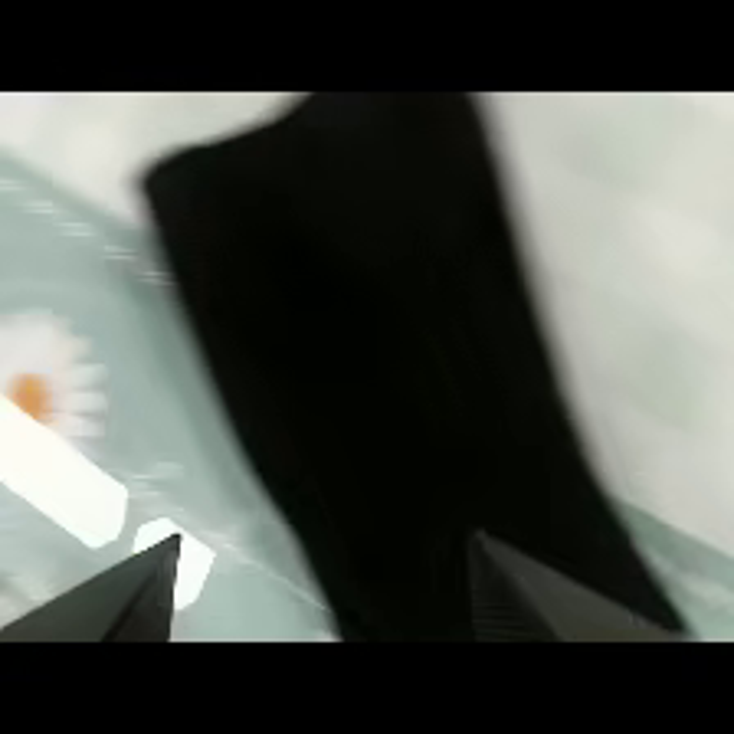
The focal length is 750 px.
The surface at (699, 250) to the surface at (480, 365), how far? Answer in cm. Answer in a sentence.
In the real scene, the surface at (699, 250) and the surface at (480, 365) are separated by 11 centimeters, point to point.
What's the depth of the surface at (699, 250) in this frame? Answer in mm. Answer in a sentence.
The surface at (699, 250) has a depth from the camera of 313 millimeters.
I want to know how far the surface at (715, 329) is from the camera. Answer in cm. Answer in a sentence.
From the lens, the surface at (715, 329) is about 32 centimeters away.
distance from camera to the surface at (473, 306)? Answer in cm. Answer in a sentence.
In this image, the depth of the surface at (473, 306) is roughly 36 centimeters.
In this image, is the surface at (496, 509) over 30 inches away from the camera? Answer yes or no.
no
